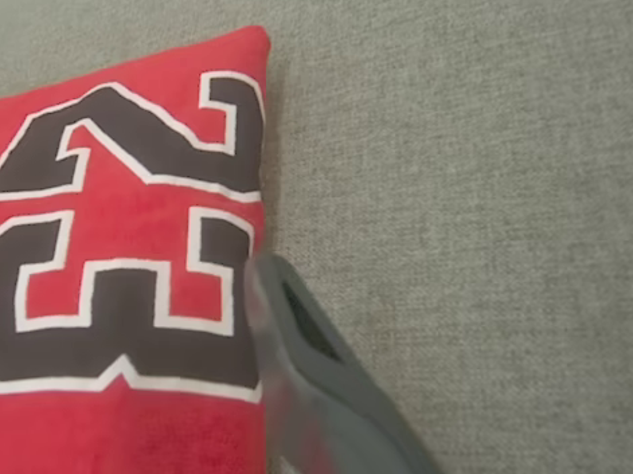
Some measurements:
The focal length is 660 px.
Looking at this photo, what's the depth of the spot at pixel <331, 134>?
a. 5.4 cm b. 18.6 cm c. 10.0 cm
b
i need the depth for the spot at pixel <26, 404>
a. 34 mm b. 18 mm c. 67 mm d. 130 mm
d
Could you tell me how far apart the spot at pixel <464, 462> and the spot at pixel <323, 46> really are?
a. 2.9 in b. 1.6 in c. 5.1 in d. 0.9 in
c
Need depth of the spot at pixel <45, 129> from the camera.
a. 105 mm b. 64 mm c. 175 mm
c
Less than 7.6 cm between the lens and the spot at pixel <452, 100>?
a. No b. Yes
a
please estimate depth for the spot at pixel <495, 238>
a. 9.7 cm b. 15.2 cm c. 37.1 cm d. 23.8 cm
b
